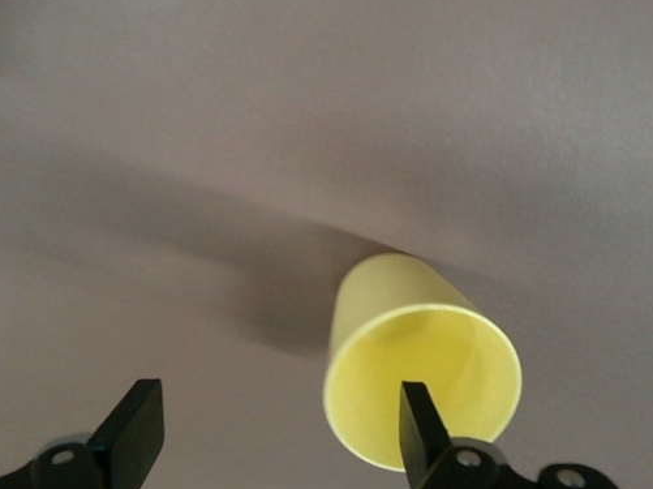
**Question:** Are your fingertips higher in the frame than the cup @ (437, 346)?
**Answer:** No

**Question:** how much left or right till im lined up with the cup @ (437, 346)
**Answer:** Right: 2.9 inches

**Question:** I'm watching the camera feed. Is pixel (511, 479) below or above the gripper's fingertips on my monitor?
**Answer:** Below

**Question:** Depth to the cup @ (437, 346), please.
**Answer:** 10.1 inches

